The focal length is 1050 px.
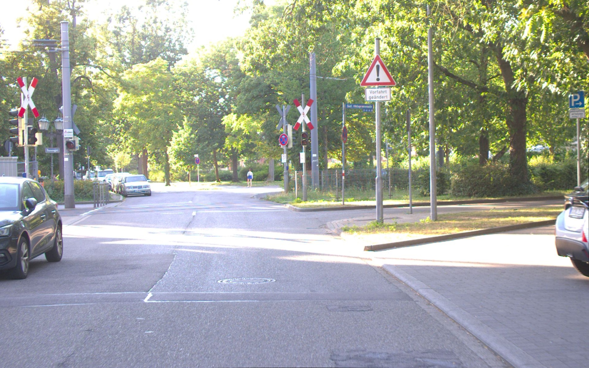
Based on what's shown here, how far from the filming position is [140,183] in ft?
223

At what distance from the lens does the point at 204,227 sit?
2797cm

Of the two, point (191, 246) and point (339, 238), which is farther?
point (339, 238)

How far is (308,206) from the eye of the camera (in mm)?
37181

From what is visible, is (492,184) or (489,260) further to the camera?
(492,184)

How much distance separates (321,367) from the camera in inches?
319

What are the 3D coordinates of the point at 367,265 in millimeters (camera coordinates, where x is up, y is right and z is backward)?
(-1338, 1171, -16549)

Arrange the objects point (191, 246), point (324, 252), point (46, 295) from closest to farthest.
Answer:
point (46, 295) → point (324, 252) → point (191, 246)

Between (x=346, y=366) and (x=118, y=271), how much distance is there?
26.9 ft

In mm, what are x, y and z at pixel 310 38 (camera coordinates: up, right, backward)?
(4357, 569, -32466)

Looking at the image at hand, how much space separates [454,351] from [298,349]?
4.30 feet

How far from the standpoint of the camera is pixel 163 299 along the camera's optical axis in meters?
12.3

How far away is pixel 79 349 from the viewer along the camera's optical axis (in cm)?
893

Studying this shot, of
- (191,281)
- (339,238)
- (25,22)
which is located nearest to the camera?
(191,281)

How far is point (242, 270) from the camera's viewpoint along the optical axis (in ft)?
51.8

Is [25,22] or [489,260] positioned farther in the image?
[25,22]

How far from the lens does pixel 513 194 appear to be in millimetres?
36874

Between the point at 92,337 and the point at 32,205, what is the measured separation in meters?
6.54

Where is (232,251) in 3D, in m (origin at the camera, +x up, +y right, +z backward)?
(-1.32, -1.13, -19.61)

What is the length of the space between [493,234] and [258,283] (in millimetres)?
9050

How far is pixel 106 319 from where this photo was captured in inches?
418

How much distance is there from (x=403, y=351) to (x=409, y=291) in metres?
4.42

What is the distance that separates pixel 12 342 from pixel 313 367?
2.93 m
